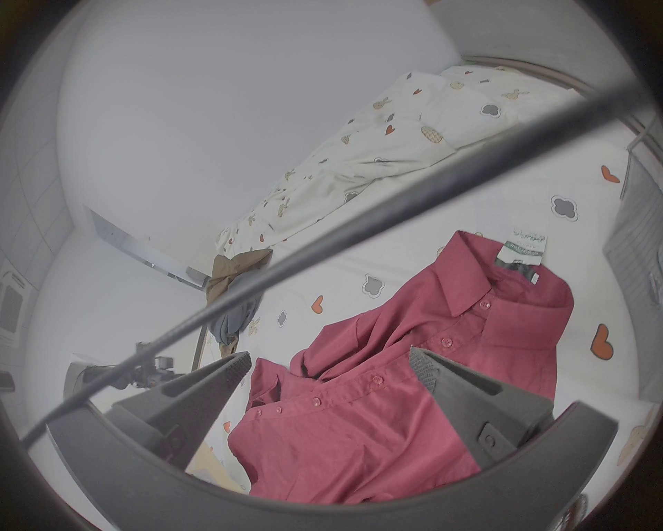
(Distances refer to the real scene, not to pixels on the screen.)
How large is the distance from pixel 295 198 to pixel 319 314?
1.417ft

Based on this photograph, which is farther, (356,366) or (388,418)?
(356,366)

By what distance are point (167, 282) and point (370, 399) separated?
365.5 cm

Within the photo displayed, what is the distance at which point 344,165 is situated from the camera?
0.457 metres

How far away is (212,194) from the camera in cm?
111.9

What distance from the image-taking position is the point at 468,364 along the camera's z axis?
5.79 inches

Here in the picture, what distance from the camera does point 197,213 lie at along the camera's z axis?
126.2 cm

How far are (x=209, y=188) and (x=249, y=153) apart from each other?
17.62 inches

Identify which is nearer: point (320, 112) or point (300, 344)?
point (300, 344)

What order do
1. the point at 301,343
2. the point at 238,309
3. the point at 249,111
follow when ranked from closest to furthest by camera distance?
the point at 301,343
the point at 238,309
the point at 249,111

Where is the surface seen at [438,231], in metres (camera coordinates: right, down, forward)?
(0.178, -0.057, 0.267)

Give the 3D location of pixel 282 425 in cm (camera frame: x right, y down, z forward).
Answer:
(-8.0, 26.1, 22.8)

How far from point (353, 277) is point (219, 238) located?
4.445ft

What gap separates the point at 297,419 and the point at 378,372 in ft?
0.519

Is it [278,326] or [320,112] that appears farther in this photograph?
[320,112]

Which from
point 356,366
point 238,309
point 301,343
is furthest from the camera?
point 238,309

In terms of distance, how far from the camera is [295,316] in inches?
16.95

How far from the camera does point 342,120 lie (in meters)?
0.744

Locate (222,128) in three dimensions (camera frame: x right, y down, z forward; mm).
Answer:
(-604, -766, 749)

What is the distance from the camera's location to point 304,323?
39.8 centimetres

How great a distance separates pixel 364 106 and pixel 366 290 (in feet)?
2.875

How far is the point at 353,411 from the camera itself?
189mm

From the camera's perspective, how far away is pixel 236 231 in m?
1.111
